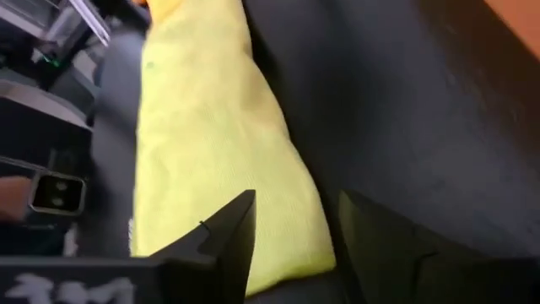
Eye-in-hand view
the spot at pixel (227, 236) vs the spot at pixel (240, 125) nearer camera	spot at pixel (227, 236)
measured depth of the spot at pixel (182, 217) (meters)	0.184
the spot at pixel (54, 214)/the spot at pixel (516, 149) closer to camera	spot at pixel (516, 149)
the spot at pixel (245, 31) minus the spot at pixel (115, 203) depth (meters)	-0.041
